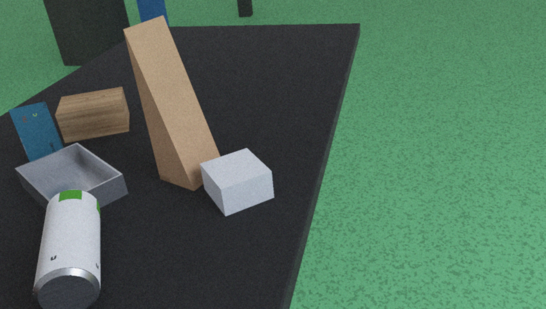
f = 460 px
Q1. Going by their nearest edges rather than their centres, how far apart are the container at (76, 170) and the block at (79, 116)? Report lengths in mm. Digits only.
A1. 67

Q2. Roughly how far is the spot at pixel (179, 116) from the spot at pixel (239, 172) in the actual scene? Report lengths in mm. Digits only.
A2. 101

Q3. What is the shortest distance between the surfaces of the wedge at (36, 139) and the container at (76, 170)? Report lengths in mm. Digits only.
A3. 36

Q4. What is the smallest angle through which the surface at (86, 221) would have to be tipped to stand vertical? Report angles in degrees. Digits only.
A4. 43

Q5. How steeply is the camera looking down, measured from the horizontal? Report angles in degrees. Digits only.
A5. 31

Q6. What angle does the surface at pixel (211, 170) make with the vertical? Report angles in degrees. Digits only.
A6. 90

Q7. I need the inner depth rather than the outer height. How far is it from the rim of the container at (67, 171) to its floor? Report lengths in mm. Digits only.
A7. 26

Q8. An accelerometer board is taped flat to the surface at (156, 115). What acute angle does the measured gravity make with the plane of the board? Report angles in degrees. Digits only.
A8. 0

